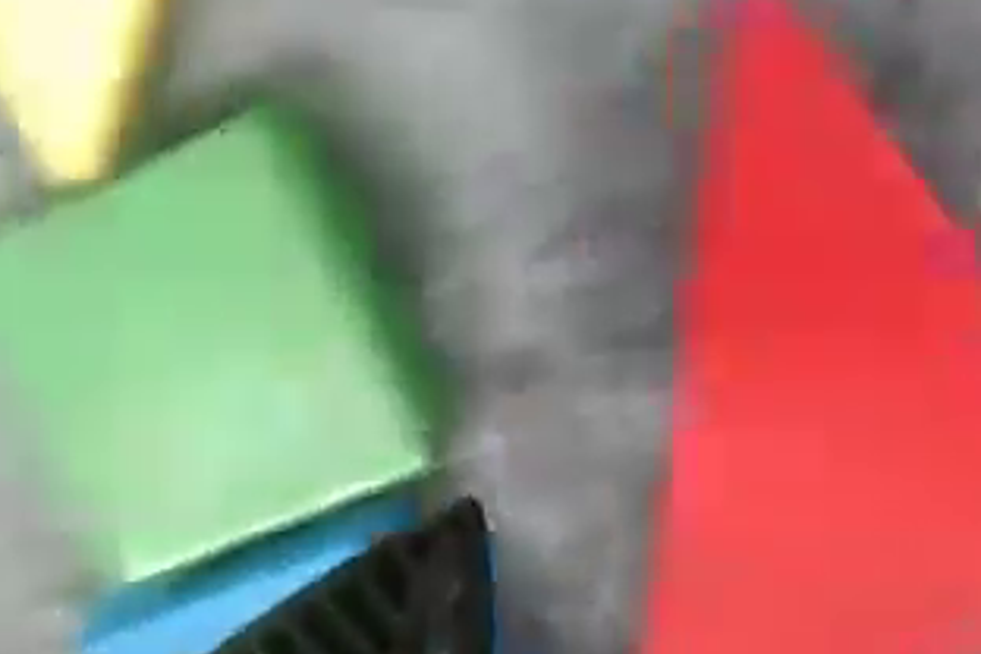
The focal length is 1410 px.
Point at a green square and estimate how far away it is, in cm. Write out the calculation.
Location: (199, 338)
Opposite edges: (116, 179), (291, 524)
Span in pixels = sqrt((291 - 116)^2 + (524 - 179)^2) = 387 px
True span: about 3.5 cm
Distance = focal length * true span / span in pixels = 1410 * 3.5 / 387 = 12.8 cm
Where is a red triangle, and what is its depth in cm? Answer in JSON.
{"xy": [903, 485], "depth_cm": 14.0}
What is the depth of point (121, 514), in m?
0.14
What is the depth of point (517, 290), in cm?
13.7
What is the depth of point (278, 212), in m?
0.12
